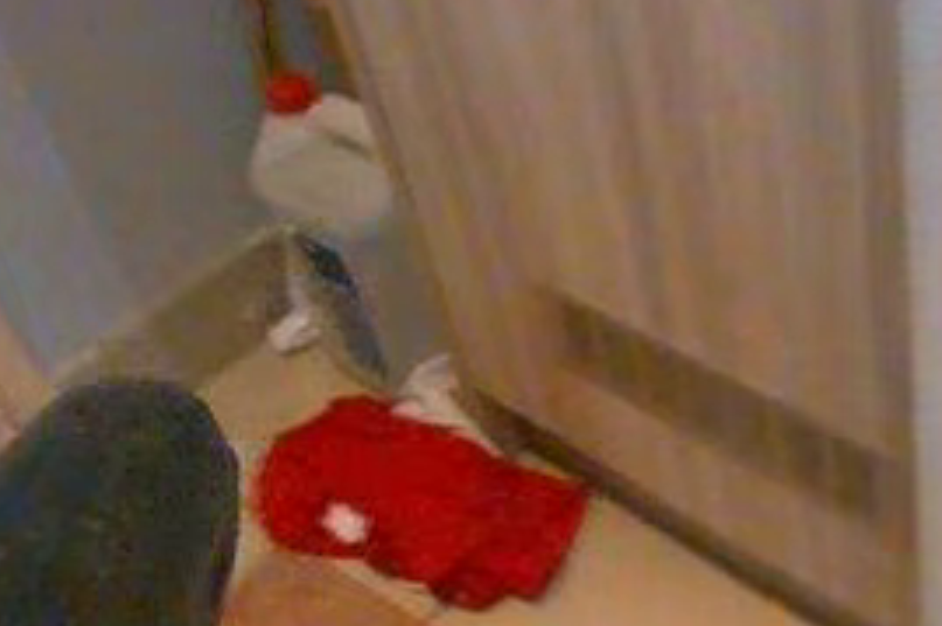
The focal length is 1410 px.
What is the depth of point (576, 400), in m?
0.95
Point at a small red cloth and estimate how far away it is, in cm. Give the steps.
Location: (481, 526)
Edges: (393, 576), (443, 430)
Size in the image = √((443 - 393)² + (576 - 430)²) = 154 px
Physical size ≈ 12.1 cm
Distance = focal length × physical size / size in the image = 1410 × 12.1 / 154 = 110.8 cm
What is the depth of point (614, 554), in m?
0.98
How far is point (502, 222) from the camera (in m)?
0.87
